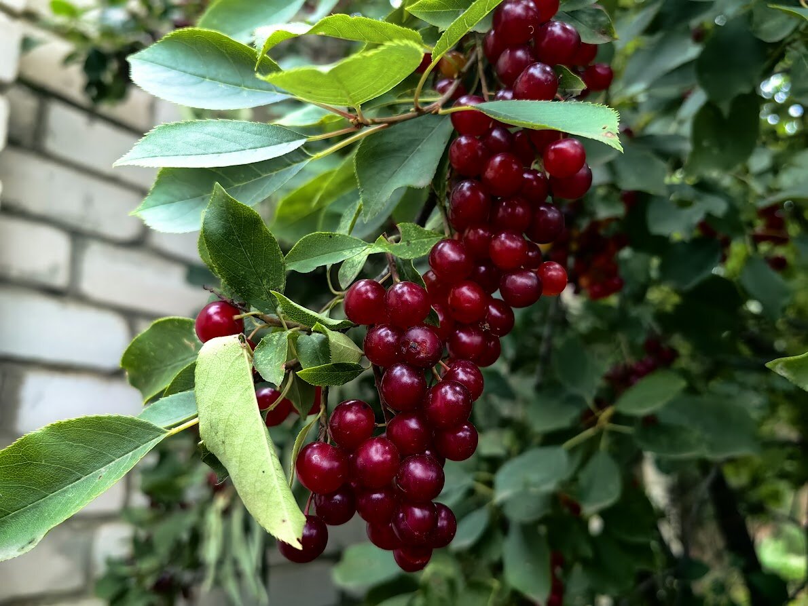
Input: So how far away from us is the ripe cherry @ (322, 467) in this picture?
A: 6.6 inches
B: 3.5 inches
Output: A
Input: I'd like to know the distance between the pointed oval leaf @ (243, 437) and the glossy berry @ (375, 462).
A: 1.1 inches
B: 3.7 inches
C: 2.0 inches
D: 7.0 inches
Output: A
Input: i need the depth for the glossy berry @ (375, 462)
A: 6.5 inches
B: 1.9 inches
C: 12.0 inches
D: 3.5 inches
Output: A
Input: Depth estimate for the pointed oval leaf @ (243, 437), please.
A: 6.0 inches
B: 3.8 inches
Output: A
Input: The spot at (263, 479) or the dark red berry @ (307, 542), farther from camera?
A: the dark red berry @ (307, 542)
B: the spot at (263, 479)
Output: A
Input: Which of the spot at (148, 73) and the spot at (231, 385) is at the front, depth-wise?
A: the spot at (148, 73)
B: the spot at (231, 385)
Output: B
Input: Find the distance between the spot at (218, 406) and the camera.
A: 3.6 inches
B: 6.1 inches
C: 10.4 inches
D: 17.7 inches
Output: B
